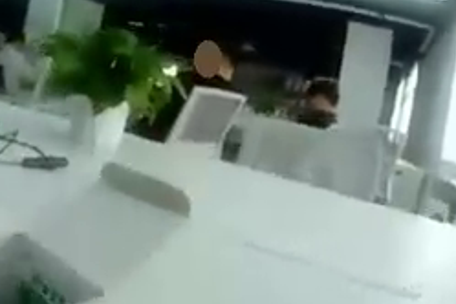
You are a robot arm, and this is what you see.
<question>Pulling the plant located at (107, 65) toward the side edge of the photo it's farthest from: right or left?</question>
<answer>right</answer>
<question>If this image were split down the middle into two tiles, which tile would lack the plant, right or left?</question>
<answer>right</answer>
